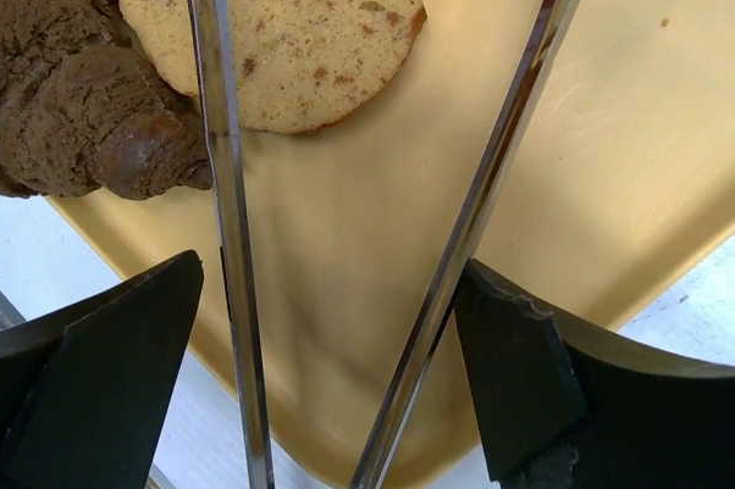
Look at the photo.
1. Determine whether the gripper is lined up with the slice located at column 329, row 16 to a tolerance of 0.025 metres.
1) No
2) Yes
1)
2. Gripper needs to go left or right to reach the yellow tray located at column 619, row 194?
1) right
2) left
1)
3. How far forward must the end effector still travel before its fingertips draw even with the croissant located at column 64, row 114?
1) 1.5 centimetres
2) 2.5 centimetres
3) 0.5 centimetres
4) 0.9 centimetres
2)
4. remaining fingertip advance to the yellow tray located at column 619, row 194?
0.9 centimetres.
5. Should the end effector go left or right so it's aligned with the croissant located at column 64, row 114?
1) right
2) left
2)
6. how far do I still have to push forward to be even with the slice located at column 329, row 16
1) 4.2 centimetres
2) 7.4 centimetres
1)
